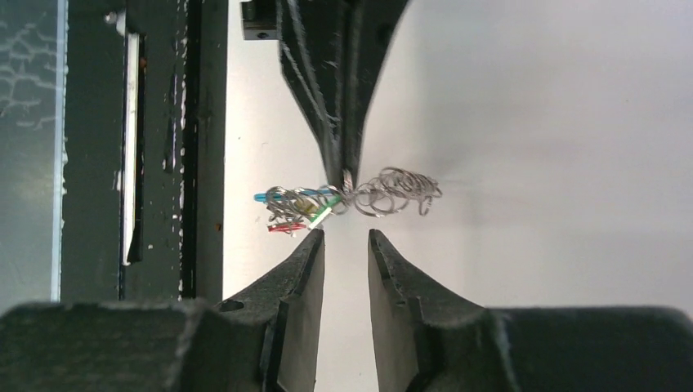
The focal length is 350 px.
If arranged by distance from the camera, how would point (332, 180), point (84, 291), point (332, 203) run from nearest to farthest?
point (332, 180) < point (332, 203) < point (84, 291)

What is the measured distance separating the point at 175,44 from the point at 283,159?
0.16m

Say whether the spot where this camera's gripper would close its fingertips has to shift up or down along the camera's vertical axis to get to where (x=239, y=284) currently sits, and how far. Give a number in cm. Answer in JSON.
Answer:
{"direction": "down", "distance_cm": 7.1}

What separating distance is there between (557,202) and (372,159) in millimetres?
194

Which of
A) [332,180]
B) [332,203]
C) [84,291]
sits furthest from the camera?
[84,291]

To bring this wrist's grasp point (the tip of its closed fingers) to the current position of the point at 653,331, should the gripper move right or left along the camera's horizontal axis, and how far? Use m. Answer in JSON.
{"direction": "right", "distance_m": 0.030}

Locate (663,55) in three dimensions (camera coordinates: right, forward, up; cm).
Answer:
(32.3, 35.9, 14.5)

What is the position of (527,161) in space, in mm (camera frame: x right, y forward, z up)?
(181, 356, 36)

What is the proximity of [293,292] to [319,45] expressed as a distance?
0.333 feet

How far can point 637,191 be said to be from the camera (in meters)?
0.36

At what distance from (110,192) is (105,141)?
5.1 cm

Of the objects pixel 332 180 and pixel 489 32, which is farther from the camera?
pixel 489 32

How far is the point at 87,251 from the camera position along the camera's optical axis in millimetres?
343

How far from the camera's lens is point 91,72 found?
346 mm

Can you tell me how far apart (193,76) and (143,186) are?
123mm

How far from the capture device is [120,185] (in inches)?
13.59

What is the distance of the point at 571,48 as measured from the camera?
358 mm

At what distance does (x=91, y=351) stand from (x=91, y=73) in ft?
1.36

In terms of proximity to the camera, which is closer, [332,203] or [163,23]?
[332,203]

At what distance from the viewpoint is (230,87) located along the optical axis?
353 mm

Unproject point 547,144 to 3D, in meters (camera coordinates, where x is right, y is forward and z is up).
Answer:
(0.201, 0.356, 0.053)

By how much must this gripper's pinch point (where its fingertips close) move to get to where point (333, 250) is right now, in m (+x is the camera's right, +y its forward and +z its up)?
(-0.015, 0.202, -0.037)

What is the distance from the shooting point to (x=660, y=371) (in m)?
0.03

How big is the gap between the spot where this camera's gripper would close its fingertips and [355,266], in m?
0.21

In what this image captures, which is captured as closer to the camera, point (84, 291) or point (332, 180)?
point (332, 180)

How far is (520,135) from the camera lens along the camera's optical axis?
1.167 ft

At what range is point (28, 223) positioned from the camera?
0.34 metres
